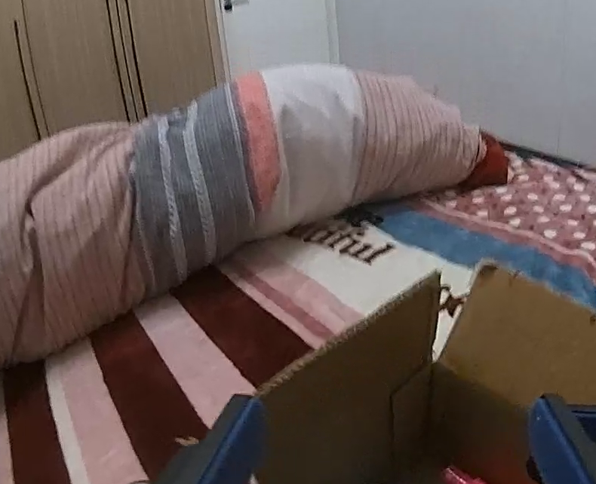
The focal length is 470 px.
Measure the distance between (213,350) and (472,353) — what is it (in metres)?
0.32

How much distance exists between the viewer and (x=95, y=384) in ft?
1.62

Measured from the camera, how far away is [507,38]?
6.183 ft

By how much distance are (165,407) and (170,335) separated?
0.406 ft

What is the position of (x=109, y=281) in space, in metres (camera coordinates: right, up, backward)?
(-0.240, -0.045, -0.547)

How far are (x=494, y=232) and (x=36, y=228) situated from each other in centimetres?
59.2

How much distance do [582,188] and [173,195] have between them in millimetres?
626

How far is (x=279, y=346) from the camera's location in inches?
18.81

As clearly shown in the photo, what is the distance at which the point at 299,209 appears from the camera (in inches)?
25.15

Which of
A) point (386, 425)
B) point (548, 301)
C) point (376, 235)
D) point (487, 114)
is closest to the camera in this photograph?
point (548, 301)

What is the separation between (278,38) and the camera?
2.77 metres

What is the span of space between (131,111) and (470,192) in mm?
1702

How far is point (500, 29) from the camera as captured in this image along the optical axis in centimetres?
189.7

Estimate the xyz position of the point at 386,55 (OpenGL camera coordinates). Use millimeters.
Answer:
(497, 1151, -2640)

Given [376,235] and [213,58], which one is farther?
[213,58]

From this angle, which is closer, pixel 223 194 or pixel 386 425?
pixel 386 425

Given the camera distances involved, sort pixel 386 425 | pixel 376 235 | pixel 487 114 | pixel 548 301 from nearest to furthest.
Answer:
pixel 548 301 → pixel 386 425 → pixel 376 235 → pixel 487 114

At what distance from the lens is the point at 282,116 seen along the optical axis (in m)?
0.58

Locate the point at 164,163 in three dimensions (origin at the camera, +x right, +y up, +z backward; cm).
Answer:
(-16.7, 9.6, -54.9)

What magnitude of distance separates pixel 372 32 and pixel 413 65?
1.305 feet

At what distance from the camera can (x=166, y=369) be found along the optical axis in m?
0.49

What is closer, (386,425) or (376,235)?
(386,425)

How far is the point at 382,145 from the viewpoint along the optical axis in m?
0.64
